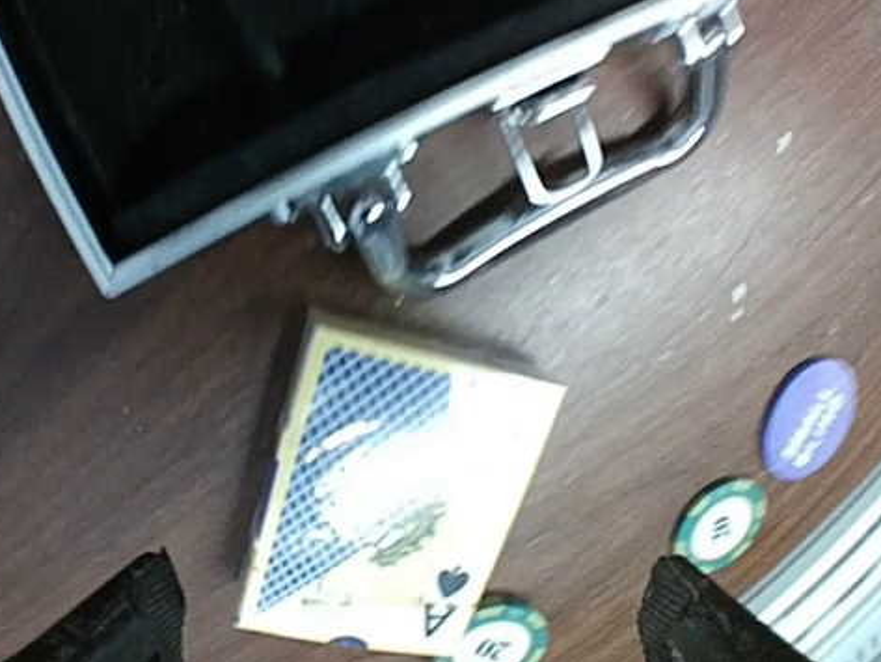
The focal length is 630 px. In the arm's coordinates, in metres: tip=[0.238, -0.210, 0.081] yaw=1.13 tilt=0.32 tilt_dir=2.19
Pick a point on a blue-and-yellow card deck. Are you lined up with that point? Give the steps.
Blue-and-yellow card deck: pixel (412, 441)
Where the gripper would land: (376, 460)
Offset right in the picture ≈ 0.009 m
Offset up in the picture ≈ 0.004 m
Picture right, in the arm's axes = (cos(yaw), sin(yaw)) = (cos(1.13), sin(1.13)) = (0.427, 0.904)
Picture up, in the arm's axes = (-sin(yaw), cos(yaw)) = (-0.904, 0.427)
Move = offset right * picture right + offset up * picture up = 0.009 * (0.427, 0.904) + 0.004 * (-0.904, 0.427) = (0.000, 0.010) m
Goal = tip + move = (0.238, -0.210) + (0.000, 0.010) = (0.238, -0.200) m
Distance to move = sqrt(0.000^2 + 0.010^2) = 0.010 m
Lined up (within 0.02 m)? 0.010 < 0.02, so yes
